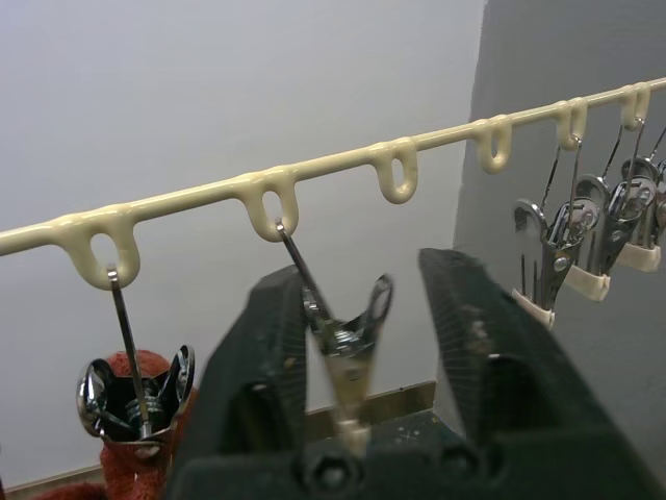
sensor-to-surface at (147, 80) distance (cm) = 57
nearest pick (the surface at (573, 395), the surface at (279, 119)) = surface at (573, 395)
the surface at (346, 468) z-depth (cm) = 6
the surface at (302, 328) depth estimate (cm) = 9
more distant: the surface at (123, 41) or the surface at (251, 120) = surface at (251, 120)
